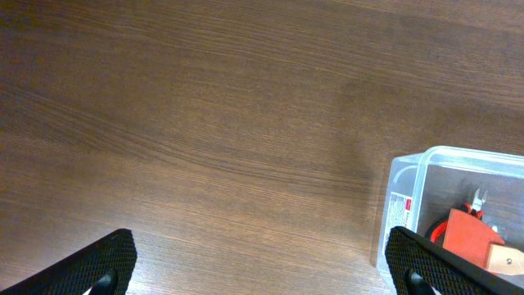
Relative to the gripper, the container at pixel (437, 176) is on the right.
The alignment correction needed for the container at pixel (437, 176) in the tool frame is 24.2 cm right and 12.3 cm down.
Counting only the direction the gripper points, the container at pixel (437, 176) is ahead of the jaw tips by 24.0 cm.
